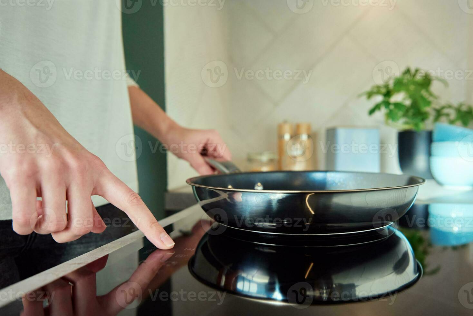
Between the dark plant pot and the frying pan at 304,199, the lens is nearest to the frying pan.
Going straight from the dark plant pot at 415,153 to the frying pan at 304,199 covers 83.3cm.
